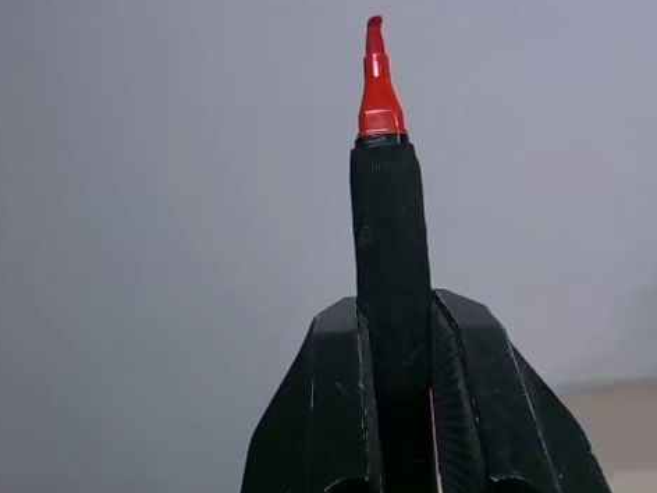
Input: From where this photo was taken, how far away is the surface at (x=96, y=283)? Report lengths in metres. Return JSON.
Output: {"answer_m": 0.857}
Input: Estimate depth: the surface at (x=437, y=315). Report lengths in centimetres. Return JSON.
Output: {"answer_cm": 8.9}
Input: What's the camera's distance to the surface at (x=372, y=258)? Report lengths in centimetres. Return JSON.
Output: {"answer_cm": 9.5}
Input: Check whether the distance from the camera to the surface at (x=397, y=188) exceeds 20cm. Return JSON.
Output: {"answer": false}
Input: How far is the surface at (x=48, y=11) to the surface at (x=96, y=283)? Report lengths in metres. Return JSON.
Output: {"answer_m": 0.406}
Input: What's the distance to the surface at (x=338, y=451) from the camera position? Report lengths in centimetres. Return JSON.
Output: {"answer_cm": 6.1}
